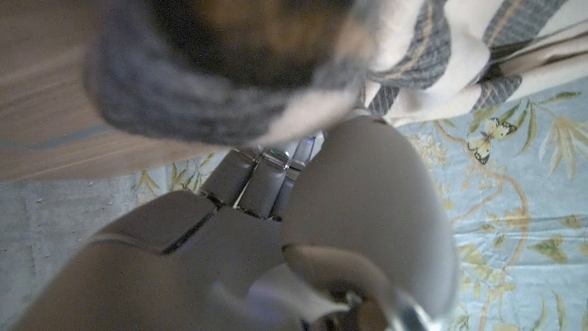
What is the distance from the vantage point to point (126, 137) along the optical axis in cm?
26.6

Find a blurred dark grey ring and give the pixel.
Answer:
(220, 63)

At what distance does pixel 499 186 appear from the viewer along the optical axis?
379 millimetres

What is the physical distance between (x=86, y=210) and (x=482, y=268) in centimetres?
82.8

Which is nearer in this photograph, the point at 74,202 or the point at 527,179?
the point at 527,179

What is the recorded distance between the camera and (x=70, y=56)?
0.119 metres

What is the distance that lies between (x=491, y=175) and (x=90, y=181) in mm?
841

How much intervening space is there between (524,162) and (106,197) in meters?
0.889

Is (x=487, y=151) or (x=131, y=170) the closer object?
(x=487, y=151)

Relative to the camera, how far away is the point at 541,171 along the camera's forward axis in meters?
0.366

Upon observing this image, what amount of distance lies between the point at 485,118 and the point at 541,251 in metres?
0.240

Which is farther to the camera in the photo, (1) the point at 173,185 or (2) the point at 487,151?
(1) the point at 173,185

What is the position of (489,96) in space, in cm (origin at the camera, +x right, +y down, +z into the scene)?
(23.0, -8.5, 24.6)

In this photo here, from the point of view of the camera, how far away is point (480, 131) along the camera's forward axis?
385mm

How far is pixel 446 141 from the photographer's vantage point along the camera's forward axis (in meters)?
0.396

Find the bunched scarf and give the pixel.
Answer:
[441,55]

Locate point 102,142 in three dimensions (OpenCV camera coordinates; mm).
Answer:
(-253, -35, 265)

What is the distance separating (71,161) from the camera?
31.3cm

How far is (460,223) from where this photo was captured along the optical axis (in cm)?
39.0
